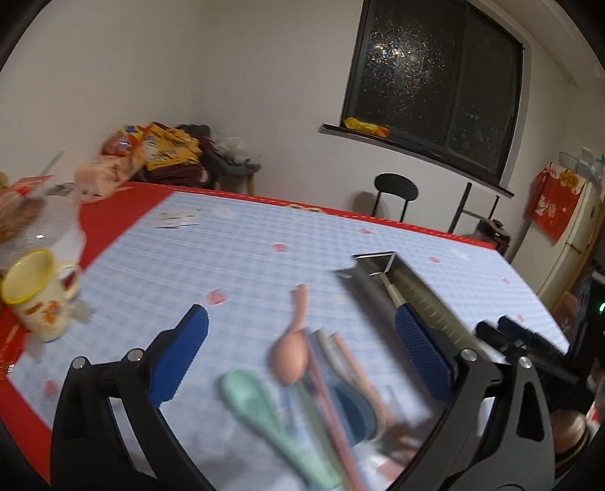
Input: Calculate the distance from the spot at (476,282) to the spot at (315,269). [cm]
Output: The distance is about 39.6 centimetres.
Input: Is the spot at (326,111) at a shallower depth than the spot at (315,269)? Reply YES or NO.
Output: NO
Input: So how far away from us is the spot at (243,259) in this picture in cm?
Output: About 37.4 centimetres from the camera.
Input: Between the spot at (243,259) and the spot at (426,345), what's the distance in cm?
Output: Somewhere around 33.1 centimetres.
